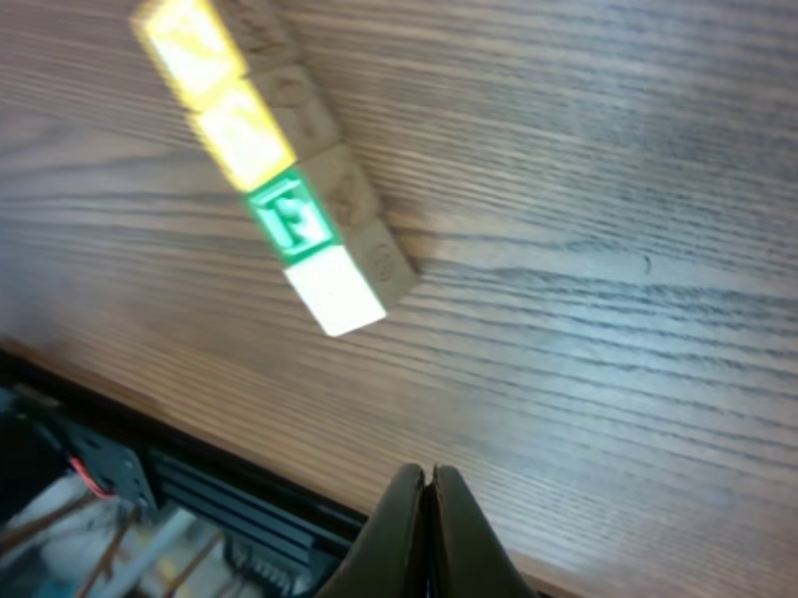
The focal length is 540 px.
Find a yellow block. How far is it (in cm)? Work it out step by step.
Position in the image: (236, 127)
Opposite edges: (214, 94), (270, 179)
Size in pixels = √((270 − 214)² + (179 − 94)²) = 102 px
Real size ≈ 3.2 cm
Distance from the camera = focal length × real size / size in pixels = 540 × 3.2 / 102 = 16.9 cm
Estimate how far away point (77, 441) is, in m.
0.379
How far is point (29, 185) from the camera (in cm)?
30.0
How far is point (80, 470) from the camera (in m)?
0.398
